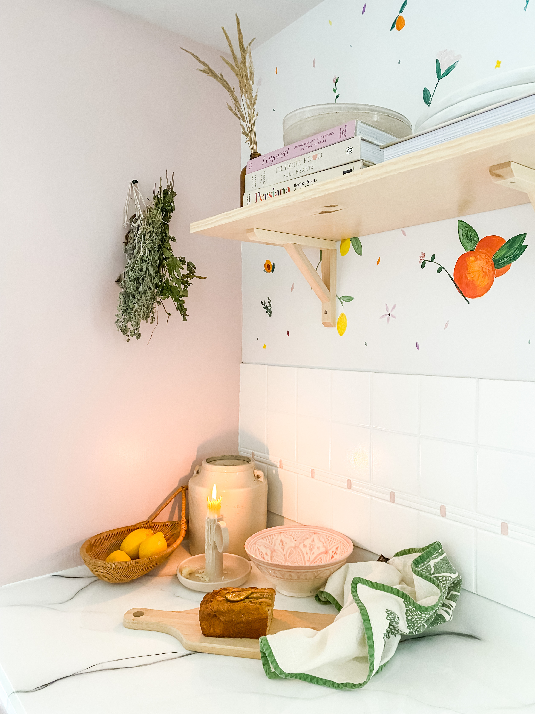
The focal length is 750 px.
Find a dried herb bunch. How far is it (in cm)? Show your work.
Position in the image: (151, 266)
Opposite edges: (137, 339), (165, 176)
Size in the image = √((165 - 137)² + (339 - 176)²) = 165 px
Actual size ≈ 37.3 cm
Distance = focal length × actual size / size in the image = 750 × 37.3 / 165 = 169.5 cm
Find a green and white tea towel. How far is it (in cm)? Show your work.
Position in the image: (367, 618)
Opposite edges: (271, 678), (451, 564)
Size in the image = √((451 - 271)² + (678 - 564)²) = 213 px
Actual size ≈ 37.7 cm
Distance = focal length × actual size / size in the image = 750 × 37.7 / 213 = 132.7 cm
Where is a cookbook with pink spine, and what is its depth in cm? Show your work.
Position in the image: (304, 146)
Opposite edges: (247, 168), (355, 126)
Size in the image = √((355 - 247)² + (168 - 126)²) = 116 px
Actual size ≈ 21.3 cm
Distance = focal length × actual size / size in the image = 750 × 21.3 / 116 = 137.7 cm
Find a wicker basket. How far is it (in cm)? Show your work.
Position in the image: (118, 535)
Opposite edges: (90, 569), (184, 516)
Size in the image = √((184 - 90)² + (569 - 516)²) = 108 px
Actual size ≈ 24.2 cm
Distance = focal length × actual size / size in the image = 750 × 24.2 / 108 = 168.1 cm
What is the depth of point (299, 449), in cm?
180.3
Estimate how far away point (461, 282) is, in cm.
145.3
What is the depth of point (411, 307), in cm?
154.3
